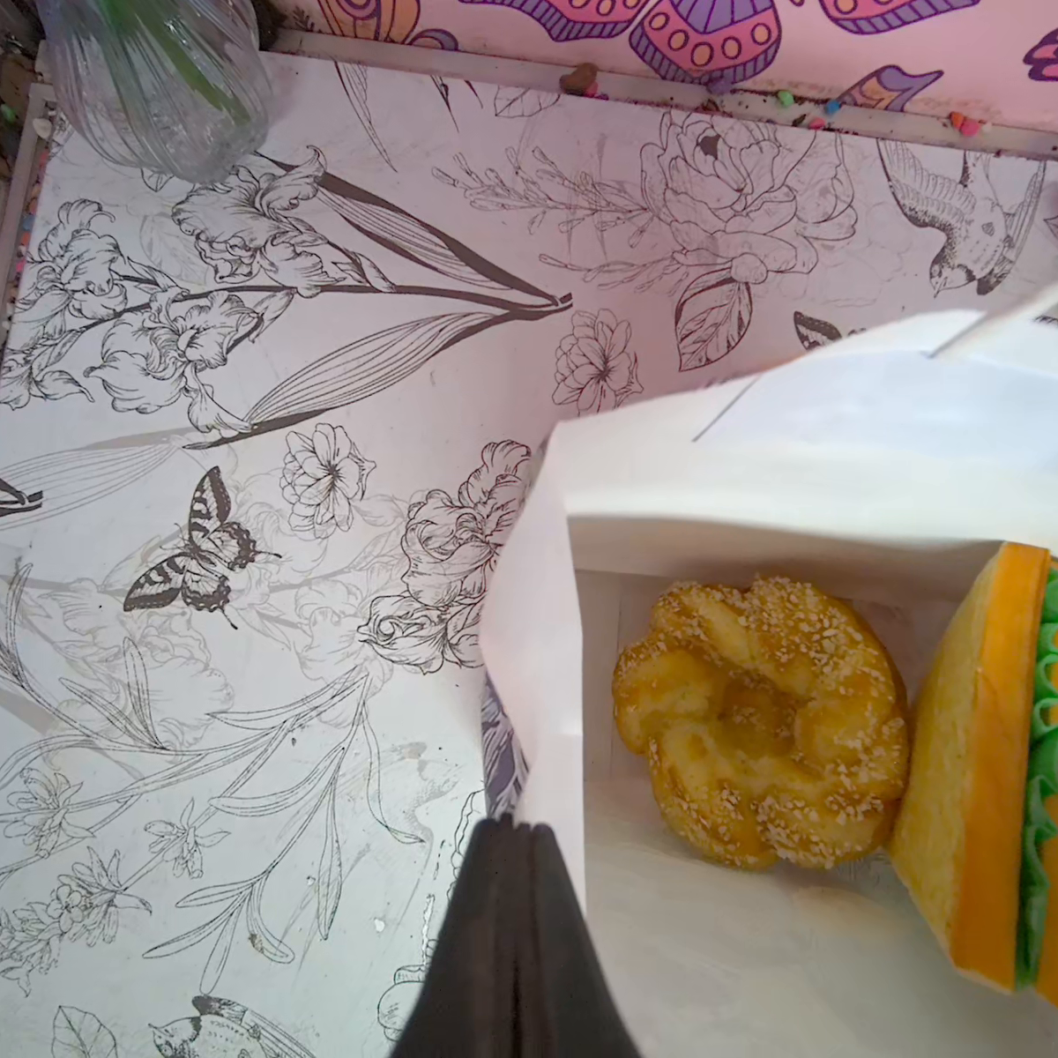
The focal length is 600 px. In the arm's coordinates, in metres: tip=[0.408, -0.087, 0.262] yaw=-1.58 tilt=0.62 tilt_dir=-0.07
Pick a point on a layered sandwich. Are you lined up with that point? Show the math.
Layered sandwich: pixel (1028, 778)
Spot straight below the gripper: (505, 680)
Error right in the image ~ 0.156 m
Error up in the image ~ -0.011 m
Image right, in the arm's axes = (cos(yaw), sin(yaw)) = (cos(-1.58), sin(-1.58)) = (-0.009, -1.000)
Image up, in the arm's axes = (-sin(yaw), cos(yaw)) = (1.000, -0.009)
Move = error right * image right + error up * image up = 0.156 * (-0.009, -1.000) + (-0.011) * (1.000, -0.009) = (-0.012, -0.156) m
Target = tip + move = (0.408, -0.087) + (-0.012, -0.156) = (0.396, -0.243) m
Length of the move = sqrt((-0.012)**2 + (-0.156)**2) = 0.156 m
Lined up (within 0.02 m)? 0.156 >= 0.02, so no
